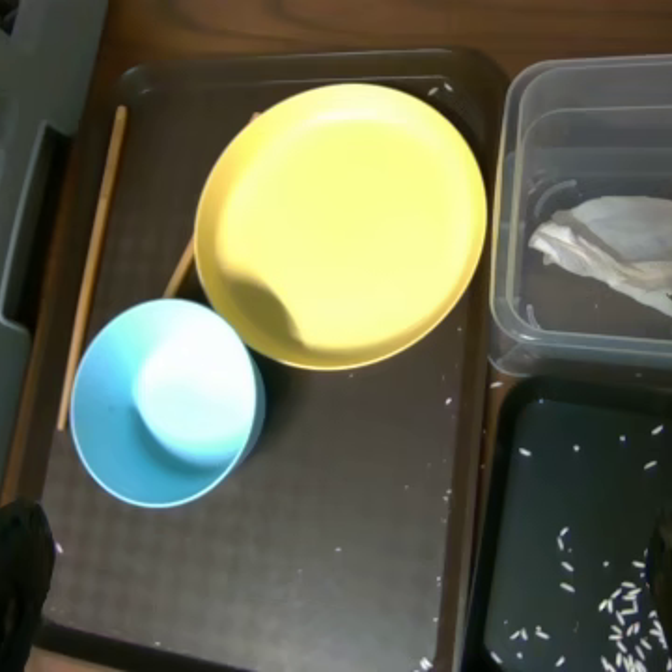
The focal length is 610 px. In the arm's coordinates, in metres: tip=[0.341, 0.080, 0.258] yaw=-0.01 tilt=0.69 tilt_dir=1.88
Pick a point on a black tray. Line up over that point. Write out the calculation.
Black tray: pixel (585, 491)
Going straight down, the gripper lands at: (459, 495)
Offset right in the image ~ 0.068 m
Offset up in the image ~ 0.004 m
Image right, in the arm's axes = (cos(yaw), sin(yaw)) = (cos(-0.01), sin(-0.01)) = (1.000, -0.010)
Image up, in the arm's axes = (-sin(yaw), cos(yaw)) = (0.010, 1.000)
Move = offset right * image right + offset up * image up = 0.068 * (1.000, -0.010) + 0.004 * (0.010, 1.000) = (0.068, 0.003) m
Goal = tip + move = (0.341, 0.080) + (0.068, 0.003) = (0.409, 0.083) m
Distance to move = sqrt(0.068**2 + 0.003**2) = 0.068 m
Lined up already (within 0.02 m)? 0.068 >= 0.02, so no
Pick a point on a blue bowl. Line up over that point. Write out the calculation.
Blue bowl: pixel (167, 407)
Going straight down, the gripper lands at: (459, 495)
Offset right in the image ~ -0.187 m
Offset up in the image ~ 0.052 m
Image right, in the arm's axes = (cos(yaw), sin(yaw)) = (cos(-0.01), sin(-0.01)) = (1.000, -0.010)
Image up, in the arm's axes = (-sin(yaw), cos(yaw)) = (0.010, 1.000)
Move = offset right * image right + offset up * image up = -0.187 * (1.000, -0.010) + 0.052 * (0.010, 1.000) = (-0.186, 0.054) m
Goal = tip + move = (0.341, 0.080) + (-0.186, 0.054) = (0.155, 0.134) m
Distance to move = sqrt((-0.186)**2 + 0.054**2) = 0.194 m
Lined up already (within 0.02 m)? 0.194 >= 0.02, so no
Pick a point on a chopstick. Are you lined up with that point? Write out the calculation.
Chopstick: pixel (120, 112)
Going straight down, the gripper lands at: (459, 495)
Offset right in the image ~ -0.239 m
Offset up in the image ~ 0.271 m
Image right, in the arm's axes = (cos(yaw), sin(yaw)) = (cos(-0.01), sin(-0.01)) = (1.000, -0.010)
Image up, in the arm's axes = (-sin(yaw), cos(yaw)) = (0.010, 1.000)
Move = offset right * image right + offset up * image up = -0.239 * (1.000, -0.010) + 0.271 * (0.010, 1.000) = (-0.236, 0.273) m
Goal = tip + move = (0.341, 0.080) + (-0.236, 0.273) = (0.105, 0.353) m
Distance to move = sqrt((-0.236)**2 + 0.273**2) = 0.361 m
Lined up (within 0.02 m)? 0.361 >= 0.02, so no
